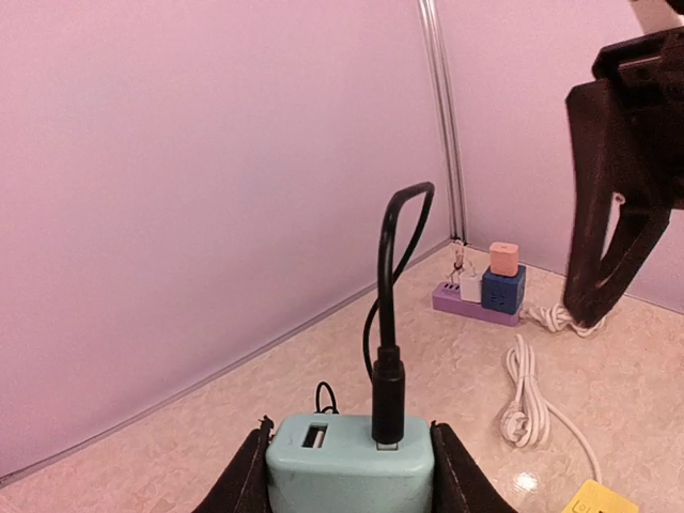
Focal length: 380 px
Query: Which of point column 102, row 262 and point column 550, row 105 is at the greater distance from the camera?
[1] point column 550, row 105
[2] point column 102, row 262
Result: 1
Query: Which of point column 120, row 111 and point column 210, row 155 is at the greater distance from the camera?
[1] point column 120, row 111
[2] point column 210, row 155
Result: 2
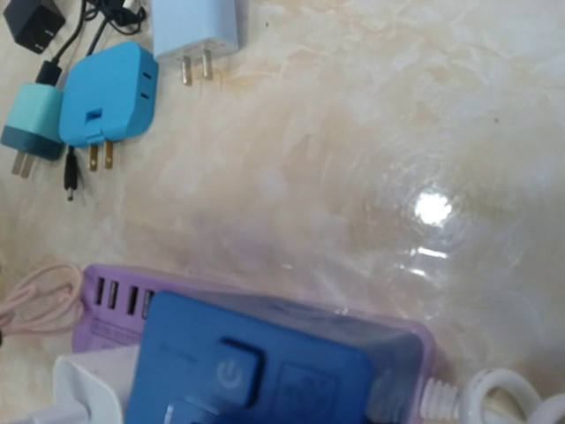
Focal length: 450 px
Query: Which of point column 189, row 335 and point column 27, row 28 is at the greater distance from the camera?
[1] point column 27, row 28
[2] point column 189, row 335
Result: 1
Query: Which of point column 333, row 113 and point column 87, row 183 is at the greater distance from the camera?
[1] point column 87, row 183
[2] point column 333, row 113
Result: 1
